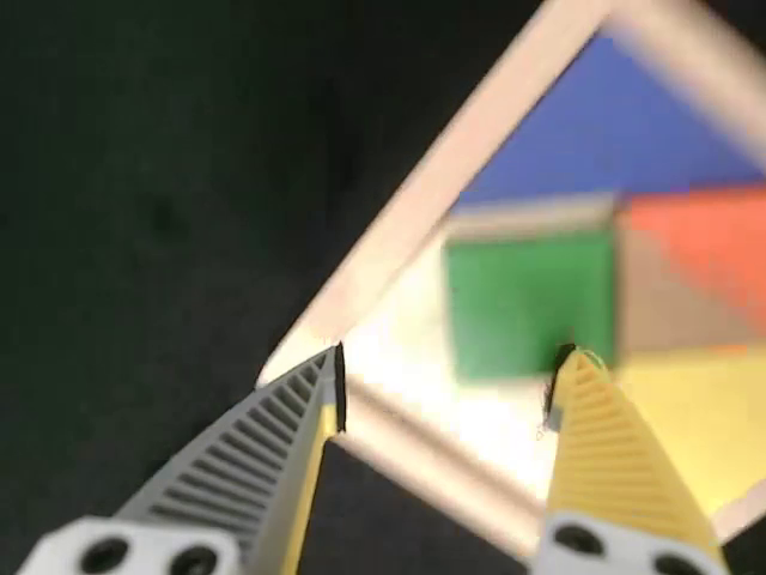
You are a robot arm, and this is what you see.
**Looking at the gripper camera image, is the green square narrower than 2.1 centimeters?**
No

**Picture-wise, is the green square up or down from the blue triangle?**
down

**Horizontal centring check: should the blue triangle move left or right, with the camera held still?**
left

